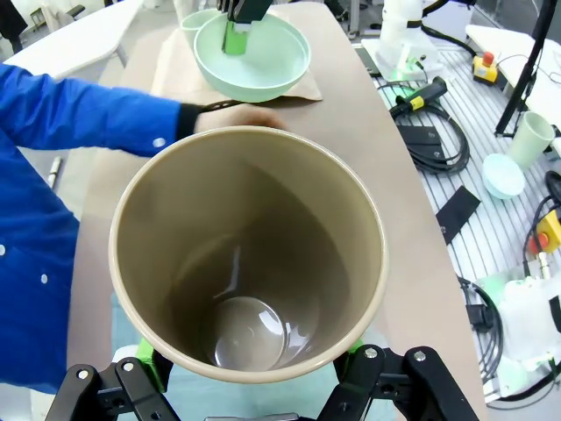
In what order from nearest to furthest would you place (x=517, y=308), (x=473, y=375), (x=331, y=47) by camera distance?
(x=473, y=375)
(x=517, y=308)
(x=331, y=47)

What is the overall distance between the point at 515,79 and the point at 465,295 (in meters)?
0.730

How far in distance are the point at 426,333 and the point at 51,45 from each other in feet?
5.476

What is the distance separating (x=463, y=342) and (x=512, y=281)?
251mm

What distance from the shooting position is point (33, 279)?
1.192 feet

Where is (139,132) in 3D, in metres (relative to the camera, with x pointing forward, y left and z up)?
(0.412, 0.189, 0.119)

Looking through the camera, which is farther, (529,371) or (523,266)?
(523,266)

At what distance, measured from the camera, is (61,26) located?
2437 mm

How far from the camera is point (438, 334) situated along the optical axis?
0.361 meters

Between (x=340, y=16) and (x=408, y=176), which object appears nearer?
(x=408, y=176)

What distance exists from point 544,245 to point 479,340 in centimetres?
26.0

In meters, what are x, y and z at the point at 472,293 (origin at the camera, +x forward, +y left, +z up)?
(0.492, -0.361, -0.139)

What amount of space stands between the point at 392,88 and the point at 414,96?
107mm

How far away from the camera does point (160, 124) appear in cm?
41.1

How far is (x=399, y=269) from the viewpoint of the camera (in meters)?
0.412

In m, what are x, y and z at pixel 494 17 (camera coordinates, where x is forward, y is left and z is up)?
(2.288, -2.342, 2.112)

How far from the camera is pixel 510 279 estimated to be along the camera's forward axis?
19.47 inches

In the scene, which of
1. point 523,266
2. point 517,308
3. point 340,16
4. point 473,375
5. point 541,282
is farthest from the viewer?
point 340,16

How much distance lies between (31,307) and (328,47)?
0.793 m

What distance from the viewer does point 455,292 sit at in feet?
1.264

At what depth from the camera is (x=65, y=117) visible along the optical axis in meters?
0.381

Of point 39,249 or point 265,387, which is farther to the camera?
point 39,249

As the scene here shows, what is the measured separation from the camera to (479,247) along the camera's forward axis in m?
0.550
